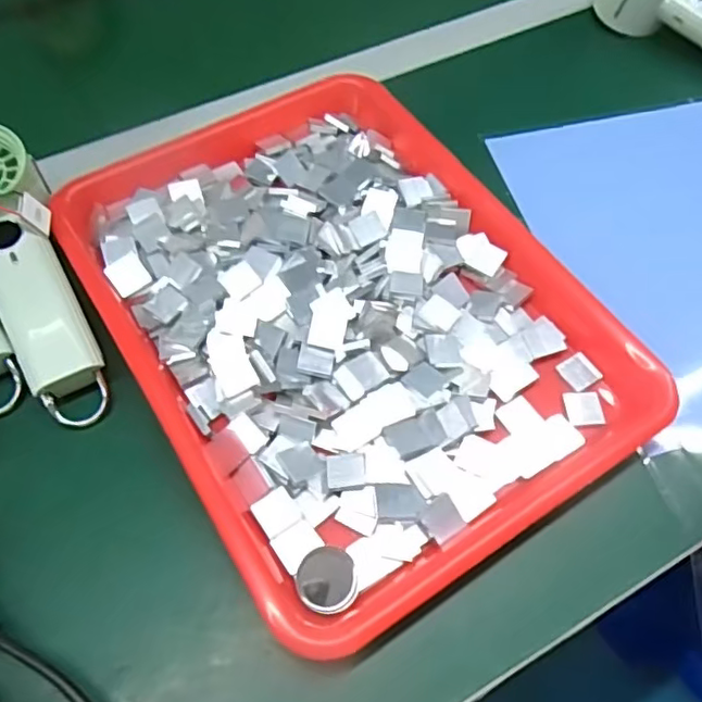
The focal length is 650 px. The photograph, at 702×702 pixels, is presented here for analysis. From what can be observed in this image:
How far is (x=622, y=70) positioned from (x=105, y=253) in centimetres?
46.8

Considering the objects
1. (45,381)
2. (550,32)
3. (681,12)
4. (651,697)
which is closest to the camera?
(45,381)

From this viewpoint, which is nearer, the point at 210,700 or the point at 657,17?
the point at 210,700

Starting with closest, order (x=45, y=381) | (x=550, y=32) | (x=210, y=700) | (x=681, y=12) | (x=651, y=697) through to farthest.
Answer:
(x=210, y=700)
(x=45, y=381)
(x=681, y=12)
(x=550, y=32)
(x=651, y=697)

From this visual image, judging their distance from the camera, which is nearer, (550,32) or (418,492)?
(418,492)

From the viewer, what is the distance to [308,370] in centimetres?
36.4

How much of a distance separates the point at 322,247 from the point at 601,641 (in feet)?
2.860

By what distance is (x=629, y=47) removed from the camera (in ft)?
1.850

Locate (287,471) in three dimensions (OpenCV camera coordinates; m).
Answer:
(-0.033, 0.063, 0.336)

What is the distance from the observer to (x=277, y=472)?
33.5cm

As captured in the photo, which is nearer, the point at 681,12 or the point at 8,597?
the point at 8,597

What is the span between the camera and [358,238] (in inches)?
16.38

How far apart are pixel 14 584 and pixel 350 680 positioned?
172mm

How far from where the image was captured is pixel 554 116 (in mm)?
604

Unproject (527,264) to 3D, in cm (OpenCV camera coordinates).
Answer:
(11.1, -5.4, 40.7)

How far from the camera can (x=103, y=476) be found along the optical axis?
355 millimetres

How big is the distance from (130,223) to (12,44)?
921mm

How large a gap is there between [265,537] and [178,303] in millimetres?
147

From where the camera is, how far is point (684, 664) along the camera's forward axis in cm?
97.8

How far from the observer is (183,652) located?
31.1cm

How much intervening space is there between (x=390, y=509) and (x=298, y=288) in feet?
0.459

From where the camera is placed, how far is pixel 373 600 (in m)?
0.308

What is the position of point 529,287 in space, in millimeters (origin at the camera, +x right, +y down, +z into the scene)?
(112, -40, 404)
